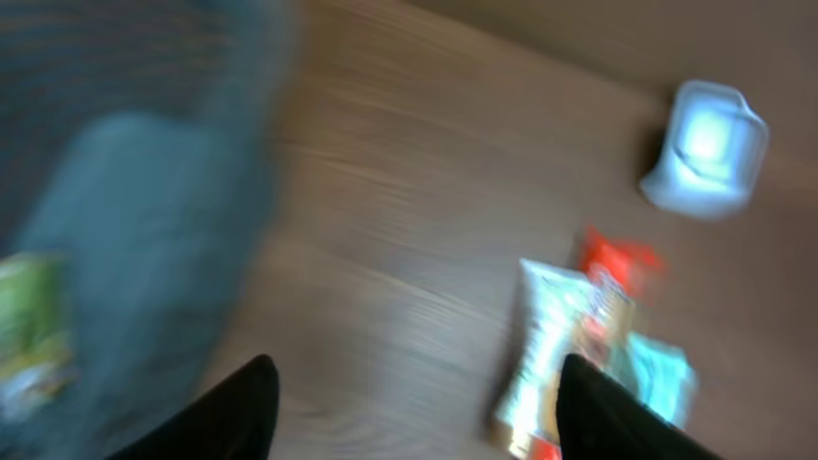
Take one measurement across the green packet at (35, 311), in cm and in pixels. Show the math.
Physical size ~ 15.2 cm
Opposite edges: (35, 254), (35, 410)
Apparent size = 410 - 254 = 156 px
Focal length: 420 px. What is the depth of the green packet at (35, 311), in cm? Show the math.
Distance from the camera = focal length * physical size / apparent size = 420 * 15.2 / 156 = 40.9 cm
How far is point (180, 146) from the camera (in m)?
0.47
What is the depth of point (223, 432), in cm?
6.9
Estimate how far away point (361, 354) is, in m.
0.47
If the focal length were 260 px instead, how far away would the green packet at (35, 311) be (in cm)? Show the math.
Distance from the camera = focal length * physical size / apparent size = 260 * 15.2 / 156 = 25.3 cm
